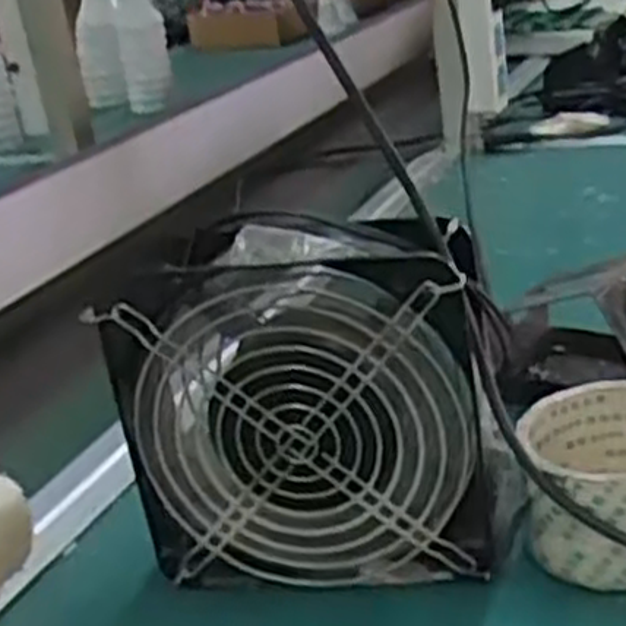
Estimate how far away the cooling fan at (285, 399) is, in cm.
45.8
